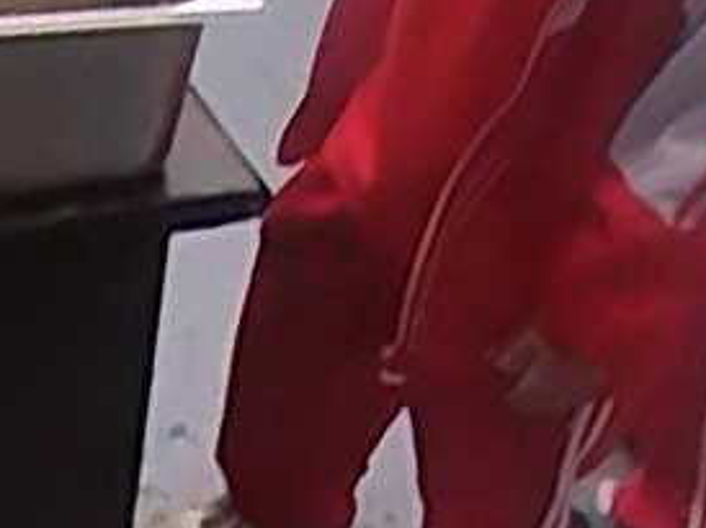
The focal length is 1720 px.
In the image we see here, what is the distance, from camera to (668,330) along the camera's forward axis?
1206mm

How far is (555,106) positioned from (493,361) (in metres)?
0.208

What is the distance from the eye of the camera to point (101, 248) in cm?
117.5

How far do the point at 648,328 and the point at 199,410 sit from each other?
83.2cm

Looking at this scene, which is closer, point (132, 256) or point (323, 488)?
point (132, 256)

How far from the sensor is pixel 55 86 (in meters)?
1.076

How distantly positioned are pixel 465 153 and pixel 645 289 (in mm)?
160

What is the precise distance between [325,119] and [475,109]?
0.170 m

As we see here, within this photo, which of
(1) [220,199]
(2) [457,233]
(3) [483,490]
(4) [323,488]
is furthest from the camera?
(4) [323,488]

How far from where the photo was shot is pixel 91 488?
4.083 feet

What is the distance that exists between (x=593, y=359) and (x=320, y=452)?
2.153ft

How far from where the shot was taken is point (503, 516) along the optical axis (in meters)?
1.462

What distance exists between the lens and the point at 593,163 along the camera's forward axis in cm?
121.8

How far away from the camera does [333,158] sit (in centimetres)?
138.8

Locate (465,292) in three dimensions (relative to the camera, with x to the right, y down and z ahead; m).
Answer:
(0.083, 0.021, 1.298)

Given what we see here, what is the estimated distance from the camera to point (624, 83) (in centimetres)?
119.1

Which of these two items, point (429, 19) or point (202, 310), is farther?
point (202, 310)

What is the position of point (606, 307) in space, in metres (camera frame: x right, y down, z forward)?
(0.179, 0.030, 1.245)

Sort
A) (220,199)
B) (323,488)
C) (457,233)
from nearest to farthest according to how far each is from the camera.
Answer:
(220,199) < (457,233) < (323,488)

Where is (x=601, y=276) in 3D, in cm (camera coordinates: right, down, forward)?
(17.5, 0.8, 123.5)

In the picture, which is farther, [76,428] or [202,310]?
[202,310]

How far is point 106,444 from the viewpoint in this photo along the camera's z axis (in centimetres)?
123.9

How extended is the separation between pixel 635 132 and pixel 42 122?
1.330 ft
